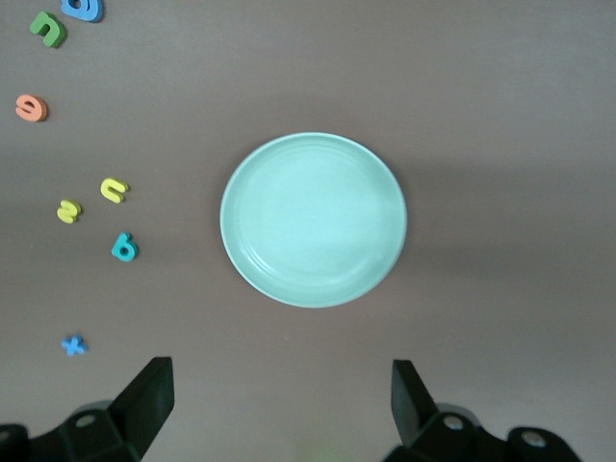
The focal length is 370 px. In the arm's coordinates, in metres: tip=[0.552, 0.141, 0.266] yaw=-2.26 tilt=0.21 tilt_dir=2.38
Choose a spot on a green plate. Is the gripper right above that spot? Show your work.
Green plate: pixel (314, 219)
Going straight down, the gripper lands at: (301, 208)
Error right in the picture ≈ 0.014 m
Error up in the picture ≈ -0.013 m
Picture right, in the arm's axes = (cos(yaw), sin(yaw)) = (cos(-2.26), sin(-2.26)) = (-0.636, -0.772)
Picture up, in the arm's axes = (-sin(yaw), cos(yaw)) = (0.772, -0.636)
Move = error right × picture right + error up × picture up = 0.014 × (-0.636, -0.772) + (-0.013) × (0.772, -0.636) = (-0.019, -0.003) m
New position = tip + move = (0.552, 0.141) + (-0.019, -0.003) = (0.533, 0.138) m
Distance to move = √((-0.019)² + (-0.003)²) = 0.019 m
Lined up (within 0.02 m)? 0.019 < 0.02, so yes
